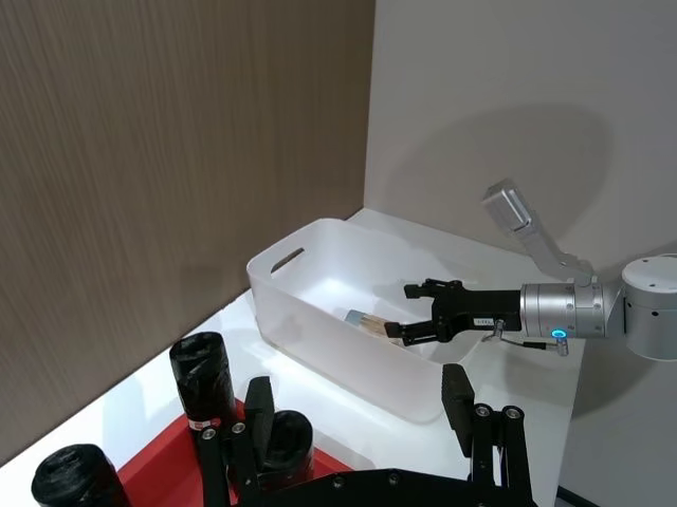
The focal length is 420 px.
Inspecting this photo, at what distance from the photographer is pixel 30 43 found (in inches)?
13.70

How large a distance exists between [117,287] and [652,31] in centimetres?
77.4

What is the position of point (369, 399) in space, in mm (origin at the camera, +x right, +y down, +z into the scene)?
(36, 187, 510)

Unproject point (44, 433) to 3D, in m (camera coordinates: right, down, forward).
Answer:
(-0.333, 0.210, 0.466)

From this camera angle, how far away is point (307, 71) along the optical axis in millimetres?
655

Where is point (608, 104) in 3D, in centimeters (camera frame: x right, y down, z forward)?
(40.7, -21.8, 62.6)

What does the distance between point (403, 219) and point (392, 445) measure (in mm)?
542

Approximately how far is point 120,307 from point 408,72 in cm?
62.3

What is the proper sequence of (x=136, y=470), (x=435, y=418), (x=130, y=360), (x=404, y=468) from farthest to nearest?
(x=130, y=360) > (x=435, y=418) > (x=404, y=468) > (x=136, y=470)

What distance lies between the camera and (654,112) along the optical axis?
1.971 feet

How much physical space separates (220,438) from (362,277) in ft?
1.75

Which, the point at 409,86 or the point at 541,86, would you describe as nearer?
the point at 541,86

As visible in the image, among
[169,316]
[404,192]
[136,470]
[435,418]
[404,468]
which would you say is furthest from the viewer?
[404,192]

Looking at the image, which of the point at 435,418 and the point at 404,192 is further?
the point at 404,192

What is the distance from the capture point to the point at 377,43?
78.1cm

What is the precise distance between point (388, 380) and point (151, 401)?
29.3cm

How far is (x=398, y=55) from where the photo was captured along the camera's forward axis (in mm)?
769

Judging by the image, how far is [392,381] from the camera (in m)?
0.46

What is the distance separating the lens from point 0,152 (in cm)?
35.4

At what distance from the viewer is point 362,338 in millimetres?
460

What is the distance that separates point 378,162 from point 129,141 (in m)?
0.54

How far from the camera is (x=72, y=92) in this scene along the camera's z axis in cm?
38.6
